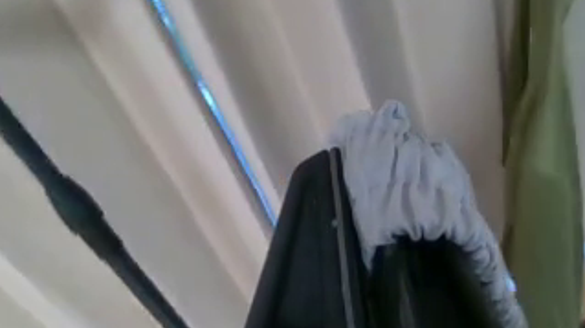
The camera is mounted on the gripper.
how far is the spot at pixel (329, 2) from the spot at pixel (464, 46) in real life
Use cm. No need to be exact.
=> 22 centimeters
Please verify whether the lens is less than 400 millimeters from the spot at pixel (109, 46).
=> Nope
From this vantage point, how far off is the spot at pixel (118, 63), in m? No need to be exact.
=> 0.70 meters
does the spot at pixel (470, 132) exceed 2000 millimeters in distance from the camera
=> Nope
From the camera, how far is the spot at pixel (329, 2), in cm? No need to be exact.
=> 74 centimeters
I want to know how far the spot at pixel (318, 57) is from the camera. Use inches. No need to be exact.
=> 32 inches
